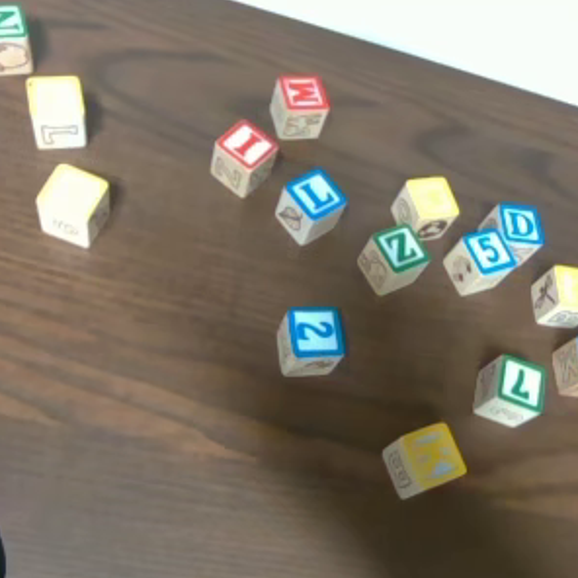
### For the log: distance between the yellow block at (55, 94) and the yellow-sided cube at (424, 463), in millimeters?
Approx. 303 mm

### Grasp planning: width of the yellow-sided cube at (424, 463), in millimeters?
Approx. 40 mm

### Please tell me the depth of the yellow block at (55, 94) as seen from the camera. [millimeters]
Approx. 376 mm

